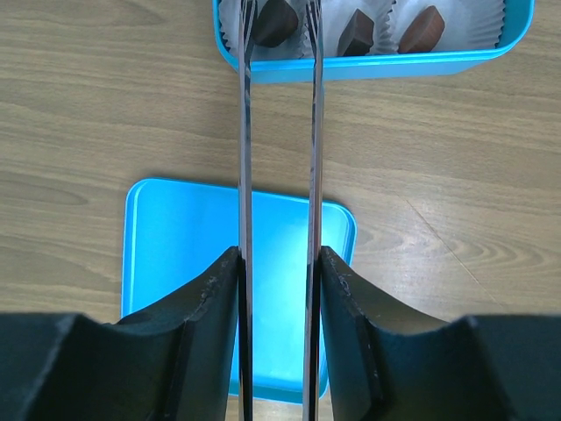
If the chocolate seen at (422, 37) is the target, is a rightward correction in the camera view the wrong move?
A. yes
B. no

B. no

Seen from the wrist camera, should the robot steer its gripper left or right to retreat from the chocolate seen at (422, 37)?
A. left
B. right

A. left

